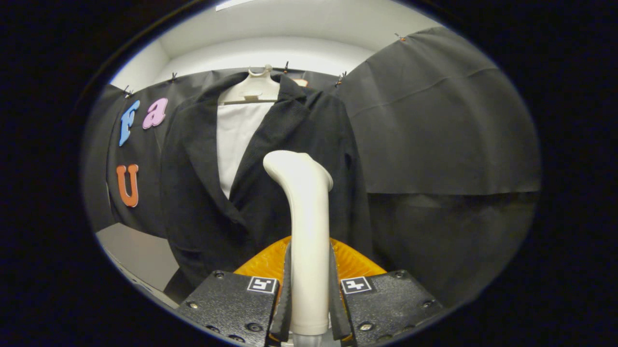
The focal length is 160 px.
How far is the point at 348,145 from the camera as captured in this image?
0.277 metres

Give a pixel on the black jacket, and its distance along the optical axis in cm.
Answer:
(203,193), 20.0 cm

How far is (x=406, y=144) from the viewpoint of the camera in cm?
42.7

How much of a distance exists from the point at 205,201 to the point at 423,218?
0.545m

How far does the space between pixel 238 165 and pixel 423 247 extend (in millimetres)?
566

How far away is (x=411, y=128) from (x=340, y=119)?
0.296 meters

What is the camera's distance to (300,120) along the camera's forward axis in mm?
246

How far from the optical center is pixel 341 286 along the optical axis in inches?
2.46

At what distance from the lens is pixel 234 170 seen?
0.738 feet

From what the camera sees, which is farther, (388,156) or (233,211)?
(388,156)

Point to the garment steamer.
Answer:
(304, 212)

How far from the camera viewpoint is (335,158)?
259mm

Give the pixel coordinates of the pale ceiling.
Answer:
[290,29]

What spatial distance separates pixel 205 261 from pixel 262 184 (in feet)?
0.682

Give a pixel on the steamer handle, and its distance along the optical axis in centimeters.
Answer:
(307,232), 11.3 centimeters

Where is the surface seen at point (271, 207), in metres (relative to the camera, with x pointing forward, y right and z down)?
(0.227, -0.064, 0.055)

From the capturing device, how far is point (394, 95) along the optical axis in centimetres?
44.7

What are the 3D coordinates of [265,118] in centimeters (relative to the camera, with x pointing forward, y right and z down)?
(22.7, -7.7, -10.8)

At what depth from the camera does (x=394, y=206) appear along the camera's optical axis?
480mm

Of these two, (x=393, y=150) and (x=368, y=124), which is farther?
(x=368, y=124)

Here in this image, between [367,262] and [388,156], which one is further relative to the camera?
[388,156]
